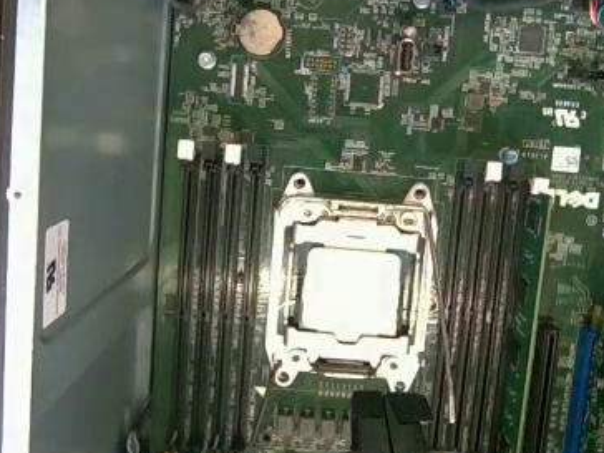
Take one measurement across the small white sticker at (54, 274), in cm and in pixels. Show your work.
Physical size: about 3.1 cm
Opposite edges: (54, 321), (56, 223)
Size in the image = sqrt((56 - 54)^2 + (321 - 223)^2) = 98 px
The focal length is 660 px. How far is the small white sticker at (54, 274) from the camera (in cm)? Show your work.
Depth = focal length * physical size / size in the image = 660 * 3.1 / 98 = 20.9 cm
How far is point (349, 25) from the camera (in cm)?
30.2
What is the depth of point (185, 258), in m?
0.310
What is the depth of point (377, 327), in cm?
31.0
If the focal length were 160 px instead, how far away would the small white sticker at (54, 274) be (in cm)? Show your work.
Depth = focal length * physical size / size in the image = 160 * 3.1 / 98 = 5.1 cm
